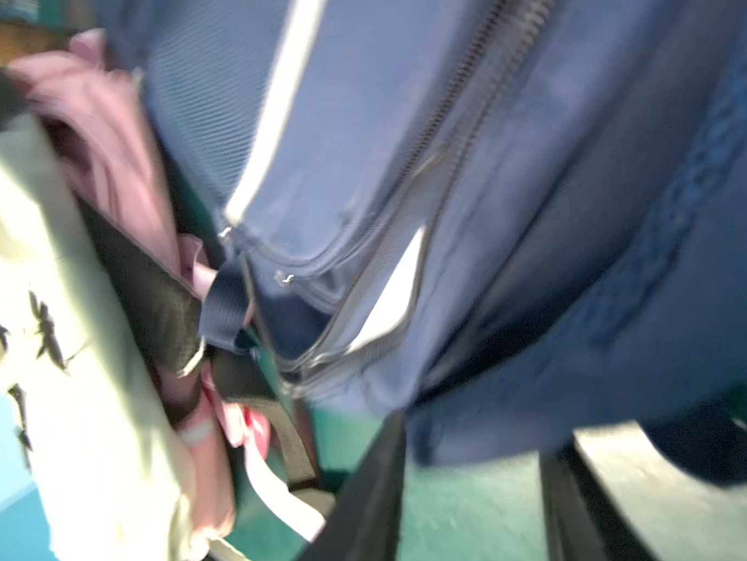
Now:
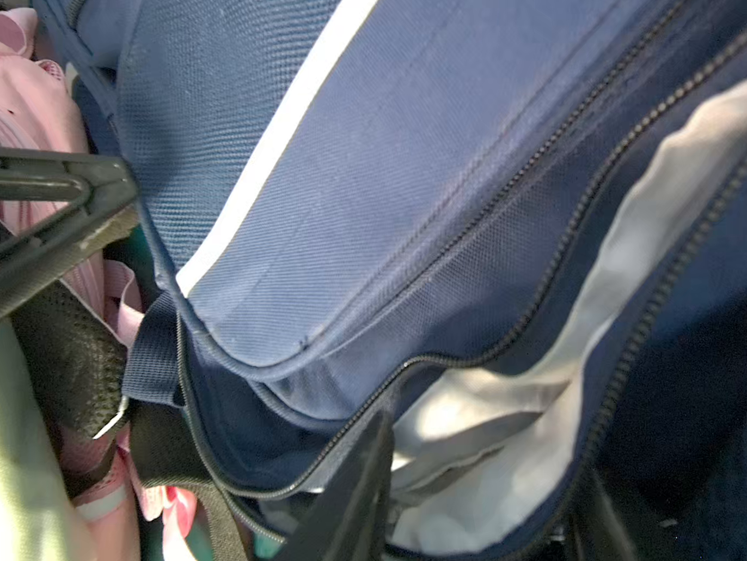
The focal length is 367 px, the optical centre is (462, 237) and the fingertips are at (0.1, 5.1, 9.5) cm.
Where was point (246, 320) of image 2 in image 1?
[292, 226]
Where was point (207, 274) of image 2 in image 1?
[255, 195]
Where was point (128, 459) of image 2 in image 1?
[213, 398]
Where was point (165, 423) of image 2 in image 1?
[236, 365]
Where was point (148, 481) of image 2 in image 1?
[227, 399]
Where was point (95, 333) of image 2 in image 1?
[175, 289]
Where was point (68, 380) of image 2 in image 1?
[160, 327]
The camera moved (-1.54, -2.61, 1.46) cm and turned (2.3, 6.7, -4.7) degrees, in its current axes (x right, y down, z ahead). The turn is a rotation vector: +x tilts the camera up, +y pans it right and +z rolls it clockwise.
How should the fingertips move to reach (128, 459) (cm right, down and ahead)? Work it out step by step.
Match in image 1: (213, 398)
Lens distortion: small
Corrected for the turn = (213, 398) rotated by (-2.3, -6.7, 4.7) degrees = (124, 407)
Parallax in y = 407 − 459 = -52 px
Pixels from centre = 407 − 237 = 170 px
Depth = (focal length × move down − pixels from centre × move ahead) ÷ parallax = (367 × (-2.61) − 170 × 1.46) ÷ (-52) = (-957.87 − 248.2) ÷ (-52) = -1206.07 ÷ (-52) = 23.2 cm
Right of the camera ≈ -21.2 cm
Down from the camera ≈ 13.1 cm
From the fingertips = (right, down, depth) − fingertips = (-21.2, 13.1, 23.2) − (0.1, 5.1, 9.5) = (-21.3, 8.0, 13.7) cm
Would closing now pinch that exact spot? no
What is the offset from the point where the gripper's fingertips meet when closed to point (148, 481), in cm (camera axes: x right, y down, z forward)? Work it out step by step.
Match in image 1: (227, 399)
Lens distortion: small
Corrected for the turn = (227, 399) rotated by (-2.3, -6.7, 4.7) degrees = (141, 409)
Parallax in y = 409 − 481 = -72 px
Pixels from centre = 409 − 237 = 172 px
Depth = (focal length × move down − pixels from centre × move ahead) ÷ parallax = (367 × (-2.61) − 172 × 1.46) ÷ (-72) = (-957.87 − 251.12) ÷ (-72) = -1208.99 ÷ (-72) = 16.8 cm
Right of the camera ≈ -14.4 cm
Down from the camera ≈ 10.5 cm
From the fingertips = (right, down, depth) − fingertips = (-14.4, 10.5, 16.8) − (0.1, 5.1, 9.5) = (-14.5, 5.4, 7.3) cm
Would closing now pinch that exact spot? no
